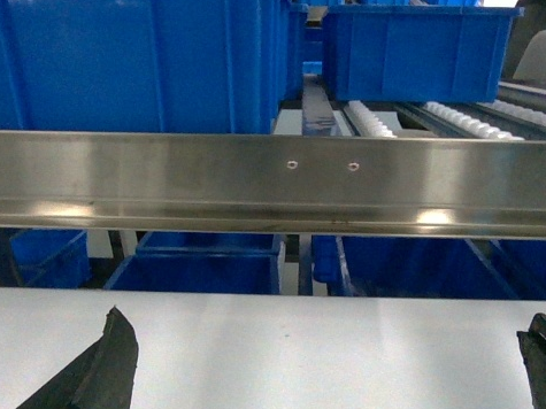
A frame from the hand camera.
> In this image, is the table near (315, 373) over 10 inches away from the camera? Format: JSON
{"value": true}
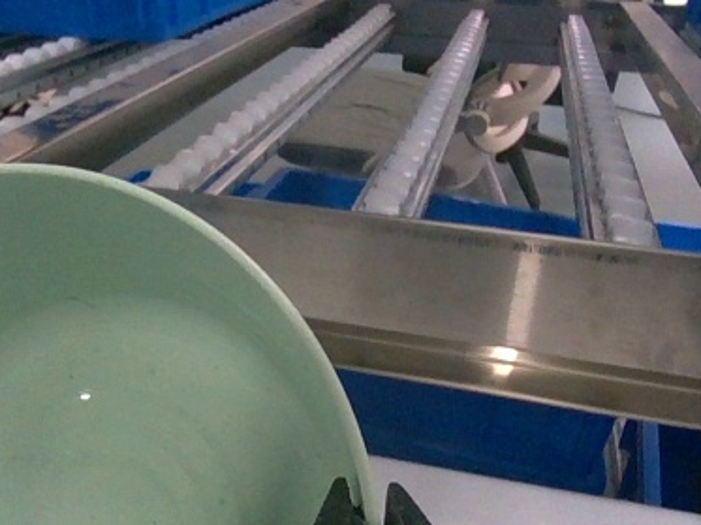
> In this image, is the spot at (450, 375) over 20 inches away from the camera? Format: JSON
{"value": false}
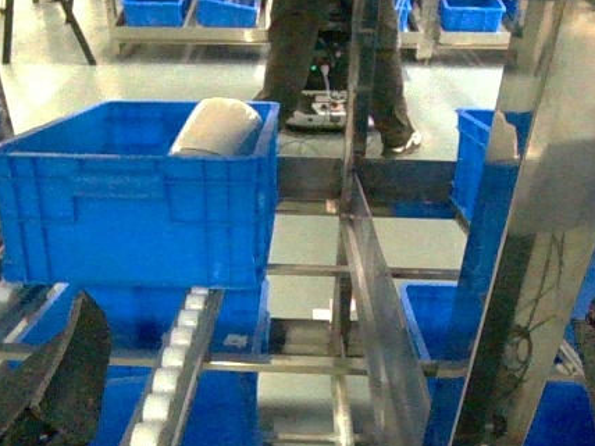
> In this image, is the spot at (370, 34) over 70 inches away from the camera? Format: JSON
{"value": false}
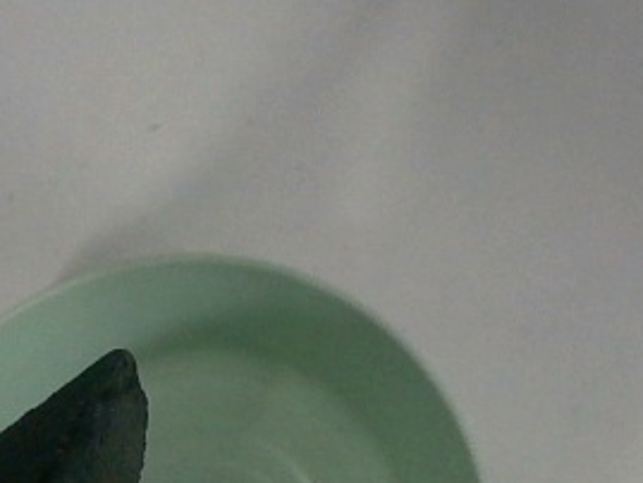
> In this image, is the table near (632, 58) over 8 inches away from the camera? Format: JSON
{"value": true}
